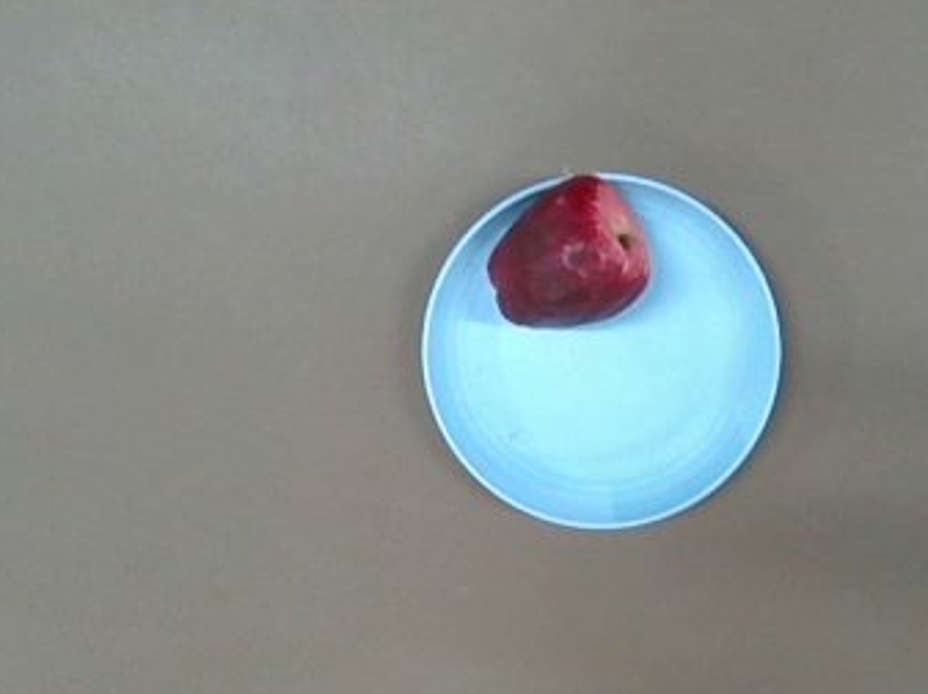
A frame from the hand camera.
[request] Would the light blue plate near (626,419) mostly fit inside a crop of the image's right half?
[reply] yes
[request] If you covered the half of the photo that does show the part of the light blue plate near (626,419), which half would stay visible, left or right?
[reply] left
